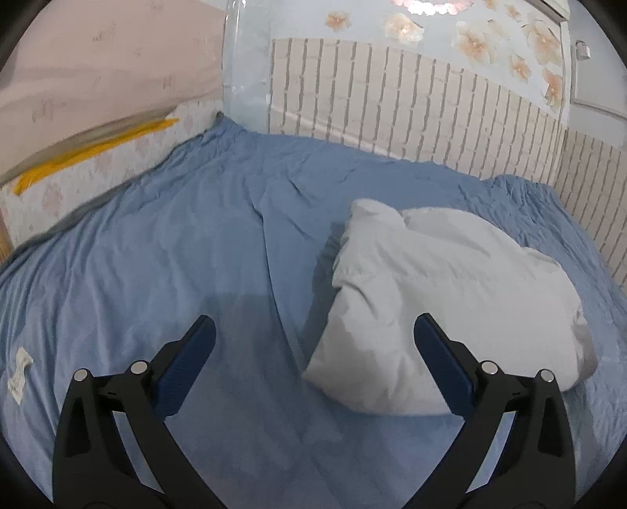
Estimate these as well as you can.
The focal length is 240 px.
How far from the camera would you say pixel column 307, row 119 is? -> 128.6 centimeters.
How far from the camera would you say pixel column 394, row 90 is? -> 108.4 centimeters.
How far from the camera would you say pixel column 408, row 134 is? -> 124.3 centimeters.
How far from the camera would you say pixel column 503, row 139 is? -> 107.4 centimeters.
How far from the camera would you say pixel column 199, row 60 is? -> 78.3 centimeters.
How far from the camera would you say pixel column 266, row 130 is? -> 125.9 centimeters.
